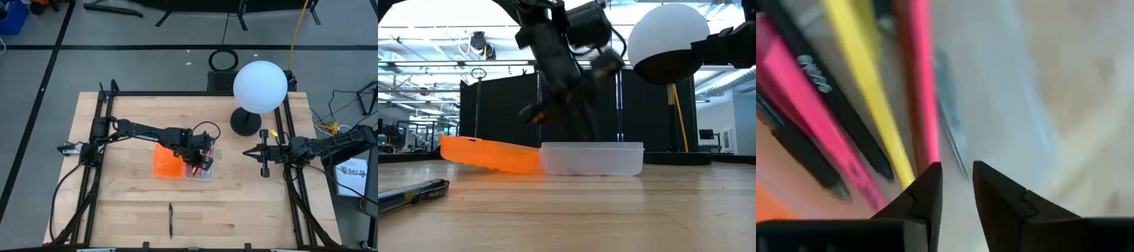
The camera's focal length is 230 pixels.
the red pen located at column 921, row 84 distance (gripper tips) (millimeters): 46
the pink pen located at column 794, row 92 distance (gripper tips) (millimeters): 81
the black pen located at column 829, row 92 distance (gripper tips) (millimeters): 70
